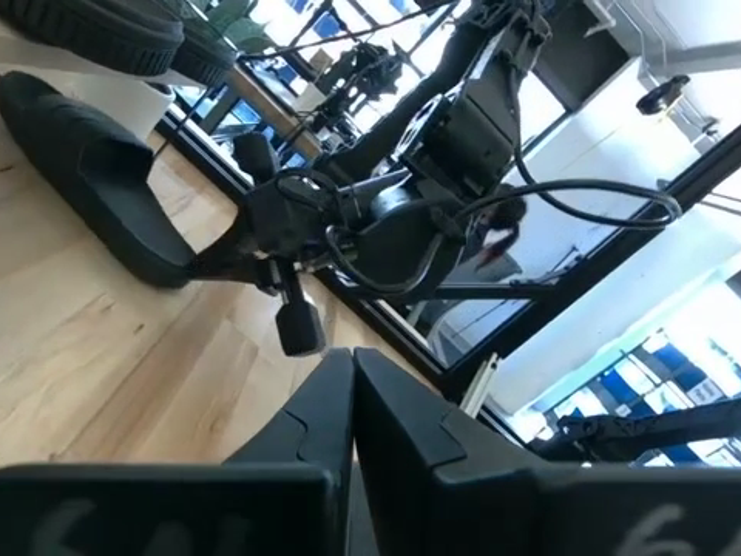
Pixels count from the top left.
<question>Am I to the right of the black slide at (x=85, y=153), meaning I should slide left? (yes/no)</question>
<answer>yes</answer>
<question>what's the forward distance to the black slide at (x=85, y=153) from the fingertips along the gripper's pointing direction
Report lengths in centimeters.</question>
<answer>about 33.5 cm</answer>
